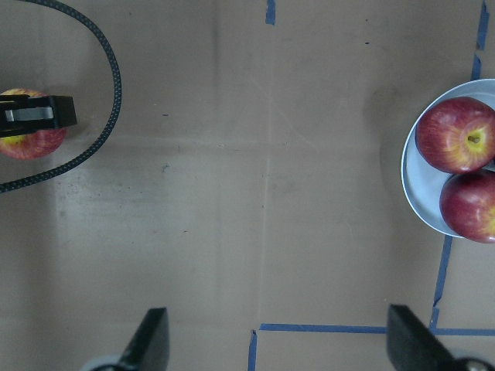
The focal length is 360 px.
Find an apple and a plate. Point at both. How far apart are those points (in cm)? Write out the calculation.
Apple: at (456, 131), depth ≈ 35.0 cm
Plate: at (423, 182), depth ≈ 42.6 cm
Offset across the image ≈ 4.9 cm
Depth offset = 42.6 − 35.0 = 7.6 cm
Total distance = √(offset across the image² + depth offset²) = √(4.9² + 7.6²) = 9.0 cm
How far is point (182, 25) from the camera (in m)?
0.39
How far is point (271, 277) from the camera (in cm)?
45.8
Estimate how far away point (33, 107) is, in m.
0.29
